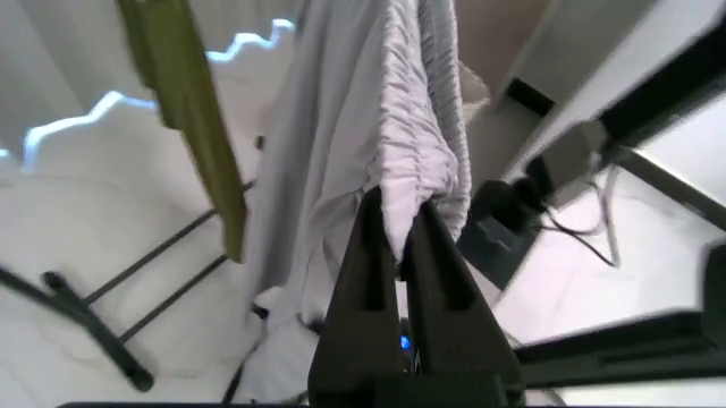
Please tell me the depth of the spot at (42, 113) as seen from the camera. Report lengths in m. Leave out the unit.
1.135
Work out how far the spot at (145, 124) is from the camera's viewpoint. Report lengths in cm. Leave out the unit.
127.8
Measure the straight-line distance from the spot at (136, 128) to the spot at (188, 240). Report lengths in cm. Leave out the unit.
48.5
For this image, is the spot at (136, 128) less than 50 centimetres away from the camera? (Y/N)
N
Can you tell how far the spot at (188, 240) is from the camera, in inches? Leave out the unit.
43.0
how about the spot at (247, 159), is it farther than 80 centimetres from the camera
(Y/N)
Y
